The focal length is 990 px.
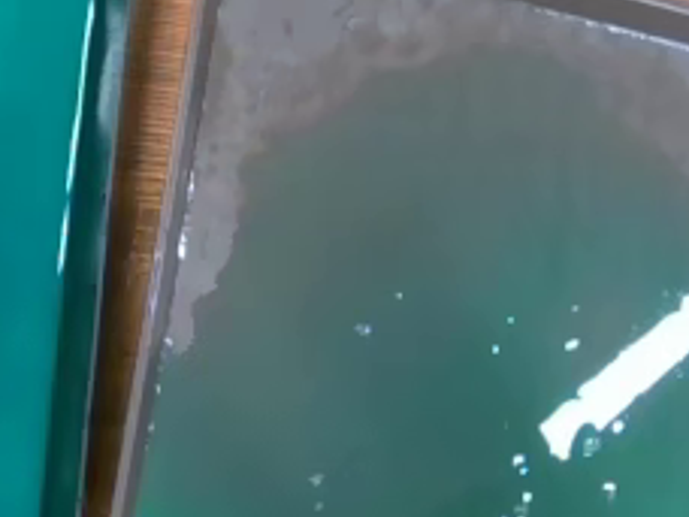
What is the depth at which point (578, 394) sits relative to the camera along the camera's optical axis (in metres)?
0.449

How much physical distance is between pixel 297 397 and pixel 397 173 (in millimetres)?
99

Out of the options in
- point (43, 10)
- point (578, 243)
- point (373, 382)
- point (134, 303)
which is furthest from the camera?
point (578, 243)

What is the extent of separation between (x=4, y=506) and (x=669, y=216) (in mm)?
310

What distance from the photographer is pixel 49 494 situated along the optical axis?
1.165 feet

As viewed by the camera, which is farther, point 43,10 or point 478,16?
point 478,16

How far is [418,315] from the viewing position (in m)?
0.417

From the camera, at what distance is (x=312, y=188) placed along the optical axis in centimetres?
39.6

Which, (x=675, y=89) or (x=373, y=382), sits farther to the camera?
(x=675, y=89)

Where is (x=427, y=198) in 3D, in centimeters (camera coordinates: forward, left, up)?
(41.5, -3.3, 2.6)

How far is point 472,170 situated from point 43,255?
0.182 meters

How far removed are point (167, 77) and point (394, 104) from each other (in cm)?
9.6

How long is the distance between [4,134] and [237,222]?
9.6 centimetres

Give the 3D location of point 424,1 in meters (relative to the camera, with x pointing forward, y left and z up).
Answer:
(0.411, -0.033, 0.108)

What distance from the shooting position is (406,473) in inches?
16.47

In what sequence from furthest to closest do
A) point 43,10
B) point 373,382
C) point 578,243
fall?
point 578,243, point 373,382, point 43,10

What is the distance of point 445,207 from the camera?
1.376 ft

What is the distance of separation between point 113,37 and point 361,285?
0.141m

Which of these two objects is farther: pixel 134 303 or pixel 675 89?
pixel 675 89

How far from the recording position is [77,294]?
0.351 metres

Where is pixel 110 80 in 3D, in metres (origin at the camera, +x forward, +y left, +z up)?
(0.348, 0.086, 0.065)

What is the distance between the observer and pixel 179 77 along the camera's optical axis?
0.373 metres

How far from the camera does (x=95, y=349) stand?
365 millimetres
